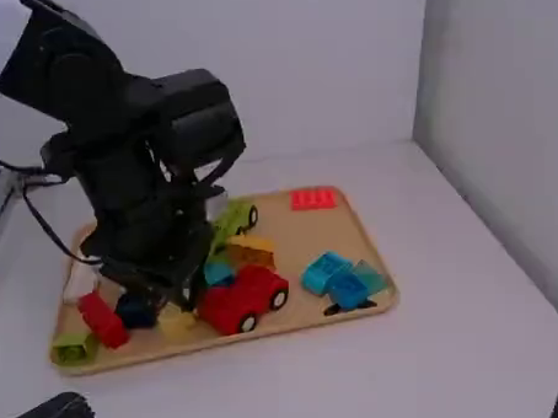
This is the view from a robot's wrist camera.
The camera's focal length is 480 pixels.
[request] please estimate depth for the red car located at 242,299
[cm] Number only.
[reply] 52.0
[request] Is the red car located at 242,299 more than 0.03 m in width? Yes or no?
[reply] yes
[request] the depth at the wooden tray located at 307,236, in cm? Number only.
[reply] 65.2
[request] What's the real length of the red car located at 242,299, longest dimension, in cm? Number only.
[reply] 9.3
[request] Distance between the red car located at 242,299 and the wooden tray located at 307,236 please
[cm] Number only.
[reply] 16.3
